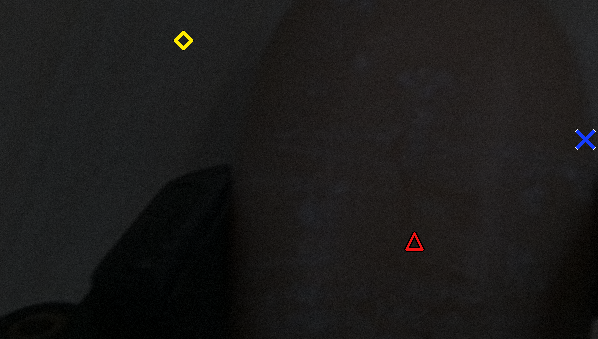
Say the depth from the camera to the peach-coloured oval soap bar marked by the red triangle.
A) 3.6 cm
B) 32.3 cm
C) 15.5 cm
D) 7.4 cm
D
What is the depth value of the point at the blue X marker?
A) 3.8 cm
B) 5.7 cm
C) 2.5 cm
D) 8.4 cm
D
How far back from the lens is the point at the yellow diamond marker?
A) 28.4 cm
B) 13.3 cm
B
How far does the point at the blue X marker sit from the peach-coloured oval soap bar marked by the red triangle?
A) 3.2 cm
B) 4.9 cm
A
